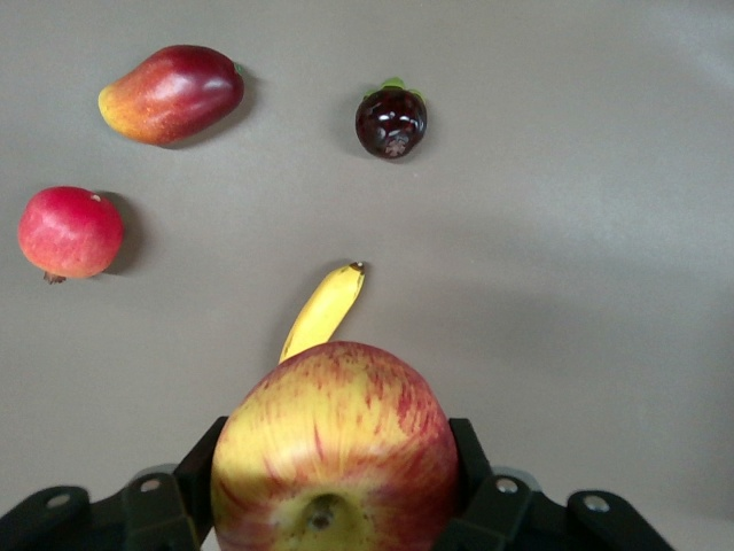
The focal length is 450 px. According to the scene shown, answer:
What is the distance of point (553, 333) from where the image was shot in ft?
1.49

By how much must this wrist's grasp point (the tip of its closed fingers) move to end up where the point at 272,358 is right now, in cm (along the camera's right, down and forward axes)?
(-9.1, 1.8, 29.2)

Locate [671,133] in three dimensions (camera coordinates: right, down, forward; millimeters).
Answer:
(285, -139, 417)

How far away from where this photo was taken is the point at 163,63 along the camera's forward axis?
34.9cm

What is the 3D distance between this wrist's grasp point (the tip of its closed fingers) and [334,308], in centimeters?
24.9

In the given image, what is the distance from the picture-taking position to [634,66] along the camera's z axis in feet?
1.33

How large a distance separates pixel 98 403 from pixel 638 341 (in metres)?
0.57

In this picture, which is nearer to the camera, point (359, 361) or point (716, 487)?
point (359, 361)

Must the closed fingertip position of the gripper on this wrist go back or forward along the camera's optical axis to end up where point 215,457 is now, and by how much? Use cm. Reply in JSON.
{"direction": "back", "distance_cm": 4.3}

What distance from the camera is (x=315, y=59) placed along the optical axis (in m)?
0.40

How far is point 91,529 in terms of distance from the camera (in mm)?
101

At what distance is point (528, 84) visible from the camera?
0.41 meters

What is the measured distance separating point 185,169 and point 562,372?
429 millimetres

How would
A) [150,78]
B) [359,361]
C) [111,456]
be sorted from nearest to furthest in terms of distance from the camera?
[359,361]
[150,78]
[111,456]

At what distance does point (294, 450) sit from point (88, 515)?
0.05 metres

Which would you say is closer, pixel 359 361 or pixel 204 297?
pixel 359 361

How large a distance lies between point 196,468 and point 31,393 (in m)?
0.46

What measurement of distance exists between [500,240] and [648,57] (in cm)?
21.0

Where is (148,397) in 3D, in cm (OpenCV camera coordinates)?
(-23.3, 12.3, 46.3)

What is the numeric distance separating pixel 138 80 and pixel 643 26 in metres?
0.44

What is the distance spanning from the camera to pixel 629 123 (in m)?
0.41

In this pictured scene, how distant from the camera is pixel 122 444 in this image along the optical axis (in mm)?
474

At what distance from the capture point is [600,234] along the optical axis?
435mm

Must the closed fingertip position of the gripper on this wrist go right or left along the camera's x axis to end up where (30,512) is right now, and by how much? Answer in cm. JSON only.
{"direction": "left", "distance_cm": 6.5}

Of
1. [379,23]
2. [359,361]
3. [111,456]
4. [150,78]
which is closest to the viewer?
[359,361]

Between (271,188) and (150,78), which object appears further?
(271,188)

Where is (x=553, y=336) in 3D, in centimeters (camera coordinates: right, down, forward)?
(18.8, 5.8, 45.6)
